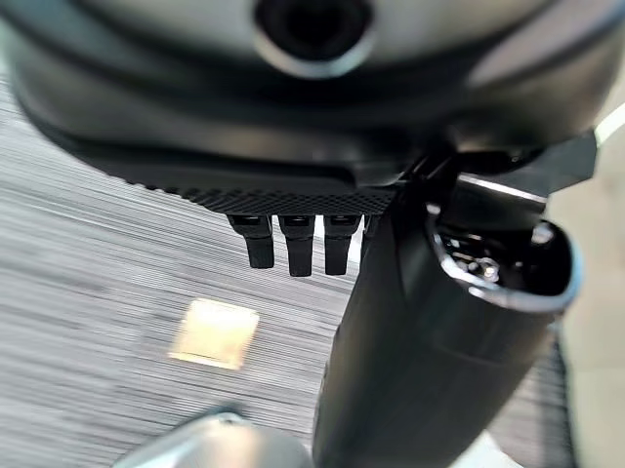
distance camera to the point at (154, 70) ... 4.6 cm
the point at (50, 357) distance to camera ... 49.9 cm
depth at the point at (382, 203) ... 8.0 cm
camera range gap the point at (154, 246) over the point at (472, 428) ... 49.9 cm
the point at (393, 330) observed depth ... 6.7 cm
